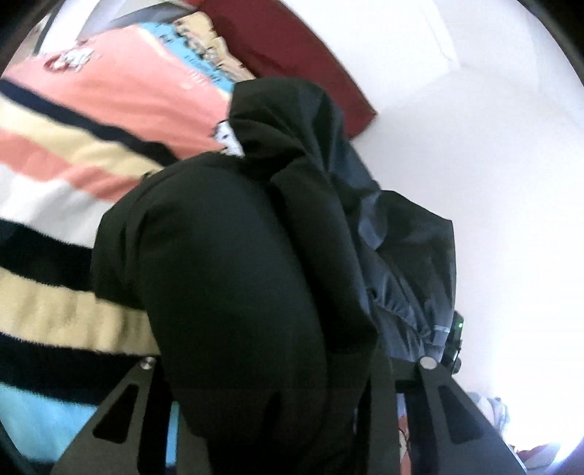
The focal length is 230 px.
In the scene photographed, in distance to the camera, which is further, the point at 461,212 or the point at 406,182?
the point at 406,182

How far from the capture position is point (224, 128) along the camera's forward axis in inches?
17.47

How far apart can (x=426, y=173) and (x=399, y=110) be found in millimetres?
692

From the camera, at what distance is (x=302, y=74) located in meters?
1.120

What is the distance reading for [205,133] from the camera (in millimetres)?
367

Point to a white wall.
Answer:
(474, 145)

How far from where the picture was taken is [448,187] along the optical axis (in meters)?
1.019

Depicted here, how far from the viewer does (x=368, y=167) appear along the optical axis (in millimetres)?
1452

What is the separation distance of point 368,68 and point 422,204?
43.61 inches

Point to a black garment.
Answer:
[233,263]

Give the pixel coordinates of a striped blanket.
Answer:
[65, 175]

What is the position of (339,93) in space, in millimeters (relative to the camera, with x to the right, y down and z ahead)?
(358, -1072, 1282)

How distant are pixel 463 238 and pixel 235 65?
4.965ft

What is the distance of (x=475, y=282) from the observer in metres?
0.796

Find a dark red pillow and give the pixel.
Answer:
(292, 48)

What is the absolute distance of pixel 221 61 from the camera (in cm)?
78.5

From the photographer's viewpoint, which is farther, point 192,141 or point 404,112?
point 404,112

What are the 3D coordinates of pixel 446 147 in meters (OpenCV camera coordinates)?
(1.015, -0.637, 1.068)

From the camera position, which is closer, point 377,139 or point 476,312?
point 476,312

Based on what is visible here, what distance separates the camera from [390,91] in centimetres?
136.8

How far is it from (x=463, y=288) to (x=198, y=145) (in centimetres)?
118.0
